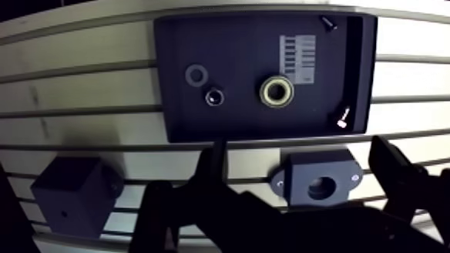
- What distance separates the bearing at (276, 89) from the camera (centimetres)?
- ~29.8 centimetres
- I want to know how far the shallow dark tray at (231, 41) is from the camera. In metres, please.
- ~0.281 metres
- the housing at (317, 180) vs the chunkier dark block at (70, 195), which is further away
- The housing
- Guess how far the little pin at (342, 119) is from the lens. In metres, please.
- ~0.303 metres
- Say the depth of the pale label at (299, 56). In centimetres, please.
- ~29.0 centimetres
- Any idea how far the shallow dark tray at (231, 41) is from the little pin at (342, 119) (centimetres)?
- ~14.1 centimetres
